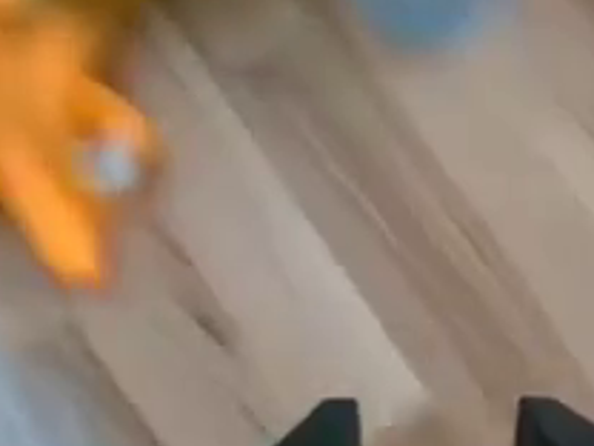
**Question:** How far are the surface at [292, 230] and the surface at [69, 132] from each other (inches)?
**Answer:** About 3 inches.

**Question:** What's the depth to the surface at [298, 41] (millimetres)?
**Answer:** Its depth is about 361 millimetres.

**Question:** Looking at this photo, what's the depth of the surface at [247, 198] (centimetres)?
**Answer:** About 35 centimetres.

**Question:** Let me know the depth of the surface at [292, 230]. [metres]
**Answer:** It's about 0.35 metres away.

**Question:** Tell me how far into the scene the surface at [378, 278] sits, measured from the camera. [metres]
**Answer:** It's 0.34 metres away.

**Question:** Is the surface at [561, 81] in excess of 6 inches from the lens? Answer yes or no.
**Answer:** Yes

